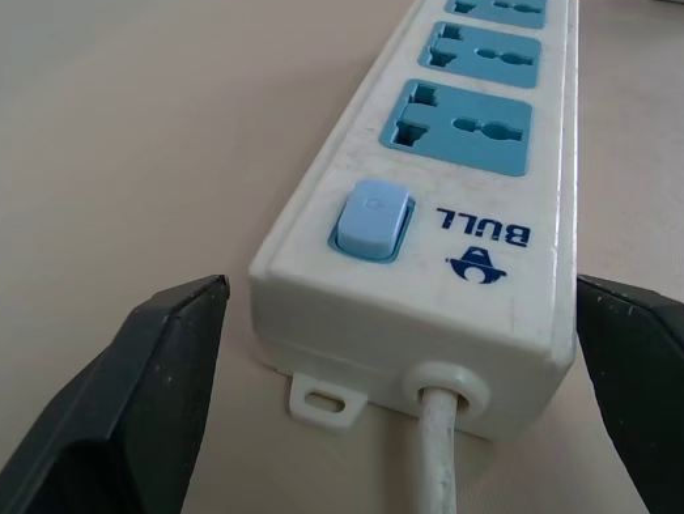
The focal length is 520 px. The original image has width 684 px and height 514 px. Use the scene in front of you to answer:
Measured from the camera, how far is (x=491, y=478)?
3.95 inches

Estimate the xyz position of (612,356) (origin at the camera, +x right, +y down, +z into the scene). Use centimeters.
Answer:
(4.6, 1.7, 8.6)

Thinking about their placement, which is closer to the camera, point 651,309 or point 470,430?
point 651,309

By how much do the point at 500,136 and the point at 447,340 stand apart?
0.060m

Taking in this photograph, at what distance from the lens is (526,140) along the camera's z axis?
0.116 metres

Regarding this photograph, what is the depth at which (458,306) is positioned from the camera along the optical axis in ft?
0.278

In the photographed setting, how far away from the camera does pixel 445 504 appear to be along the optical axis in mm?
80

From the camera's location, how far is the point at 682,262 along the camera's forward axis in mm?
141

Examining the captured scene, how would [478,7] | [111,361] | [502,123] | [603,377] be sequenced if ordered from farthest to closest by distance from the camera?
[478,7], [502,123], [603,377], [111,361]

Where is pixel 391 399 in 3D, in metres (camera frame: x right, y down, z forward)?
(0.010, 0.029, 0.106)

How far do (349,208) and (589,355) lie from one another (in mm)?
52

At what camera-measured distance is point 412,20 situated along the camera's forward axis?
0.508 ft

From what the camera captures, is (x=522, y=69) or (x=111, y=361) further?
(x=522, y=69)

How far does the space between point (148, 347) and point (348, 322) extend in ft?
0.119

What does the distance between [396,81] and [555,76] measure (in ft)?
0.142

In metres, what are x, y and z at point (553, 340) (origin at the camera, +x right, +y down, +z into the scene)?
(0.034, 0.013, 0.082)

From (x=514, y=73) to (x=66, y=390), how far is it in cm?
12.5

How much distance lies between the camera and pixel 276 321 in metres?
0.101

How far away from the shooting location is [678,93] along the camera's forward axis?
7.95 inches

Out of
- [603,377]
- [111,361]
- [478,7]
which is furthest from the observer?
[478,7]

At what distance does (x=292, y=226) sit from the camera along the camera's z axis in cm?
9.5

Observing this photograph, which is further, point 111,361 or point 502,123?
point 502,123

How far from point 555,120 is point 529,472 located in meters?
0.080
